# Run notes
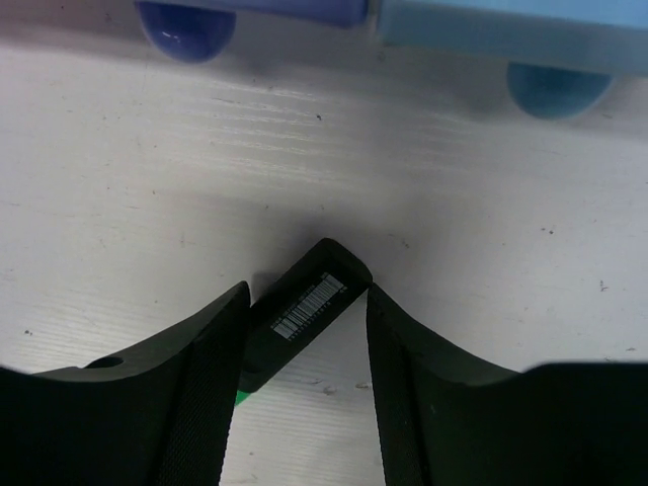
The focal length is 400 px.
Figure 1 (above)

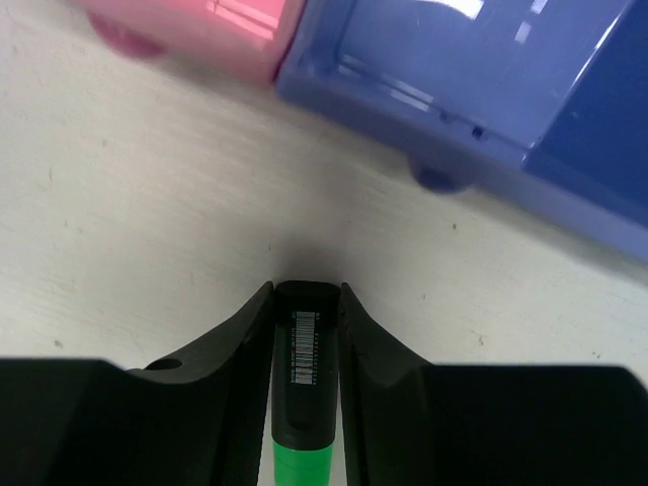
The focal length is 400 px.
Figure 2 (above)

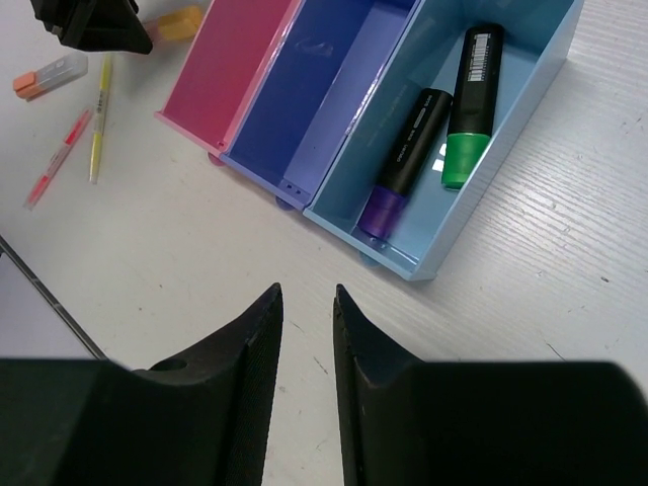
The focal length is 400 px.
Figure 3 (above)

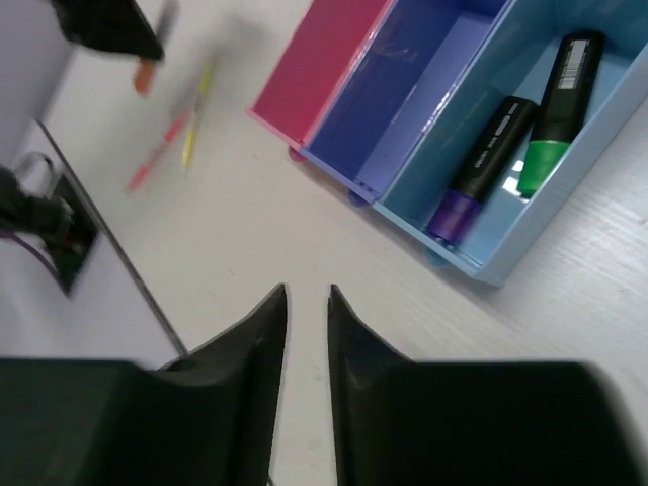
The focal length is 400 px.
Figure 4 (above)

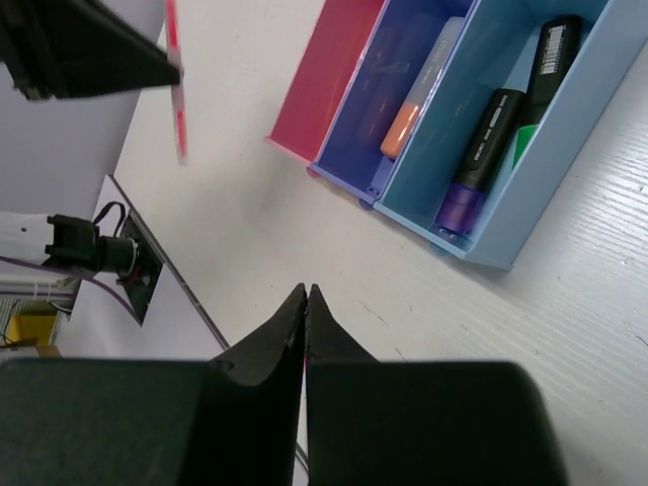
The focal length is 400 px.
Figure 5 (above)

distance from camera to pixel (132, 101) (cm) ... 84.8
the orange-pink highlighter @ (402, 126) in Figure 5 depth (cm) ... 32.2
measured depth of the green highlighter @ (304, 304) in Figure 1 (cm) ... 13.5
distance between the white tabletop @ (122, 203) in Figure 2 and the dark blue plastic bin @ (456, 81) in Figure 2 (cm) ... 11.4
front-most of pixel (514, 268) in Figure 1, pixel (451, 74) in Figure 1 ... pixel (451, 74) in Figure 1
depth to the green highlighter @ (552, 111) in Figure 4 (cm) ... 24.3
